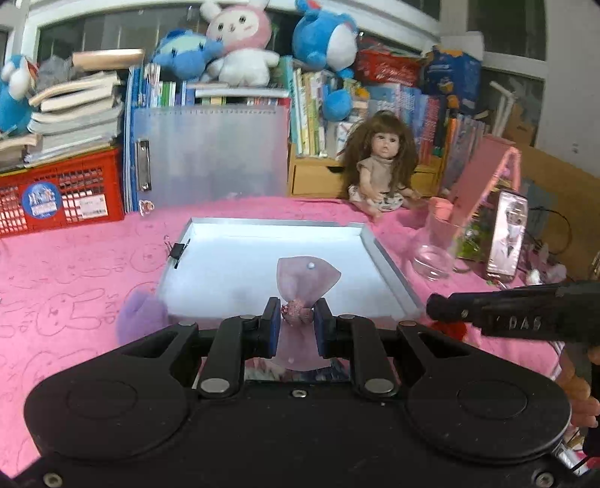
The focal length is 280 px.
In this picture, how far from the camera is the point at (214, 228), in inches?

Around 17.4 in

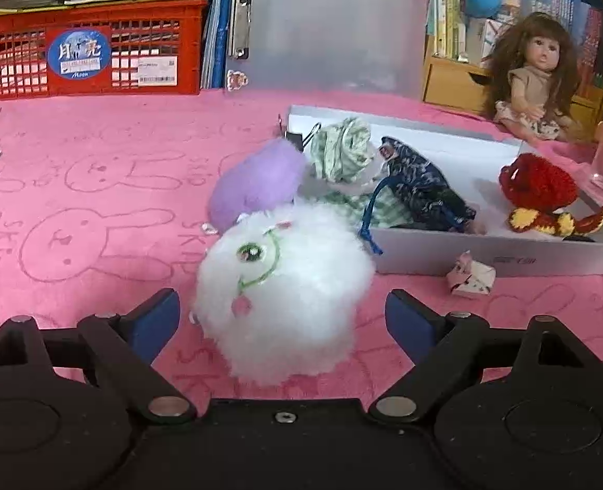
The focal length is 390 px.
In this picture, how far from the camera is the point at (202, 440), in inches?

Around 2.2 in

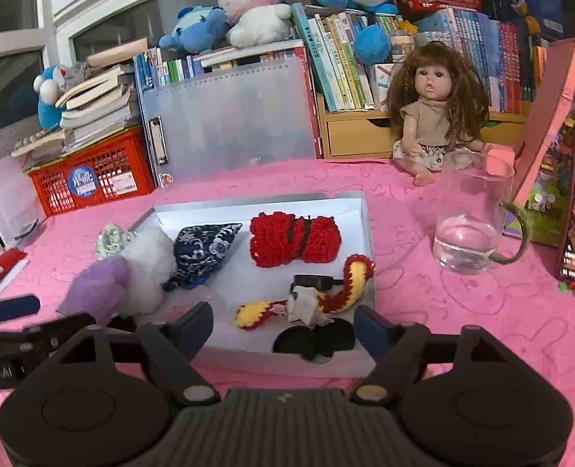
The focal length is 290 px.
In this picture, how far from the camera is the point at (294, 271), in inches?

Around 11.3 in

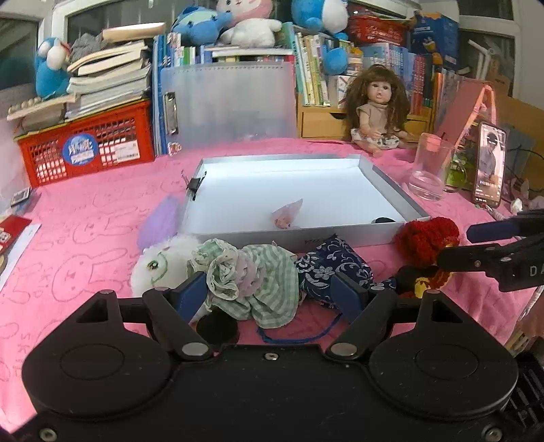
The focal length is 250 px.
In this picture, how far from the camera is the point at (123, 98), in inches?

Around 17.2 in

